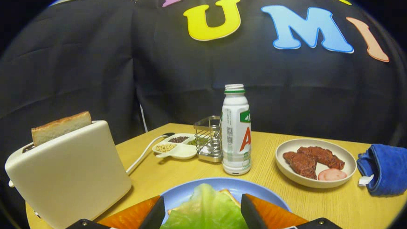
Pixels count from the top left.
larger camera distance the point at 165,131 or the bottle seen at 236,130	The point at 165,131.
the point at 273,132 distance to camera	579 mm.
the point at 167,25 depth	758 mm.
